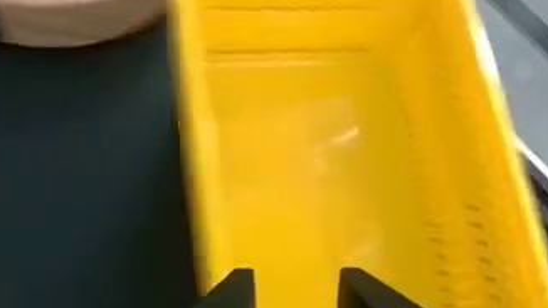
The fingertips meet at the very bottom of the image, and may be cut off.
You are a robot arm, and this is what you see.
Operator question: is the yellow basket at (345, 159) to the gripper's left in this view? Reply YES or NO.
Answer: NO
Would the hand remain short of the yellow basket at (345, 159) following a 30 cm forward move along its axis? Reply YES or NO.
Answer: NO
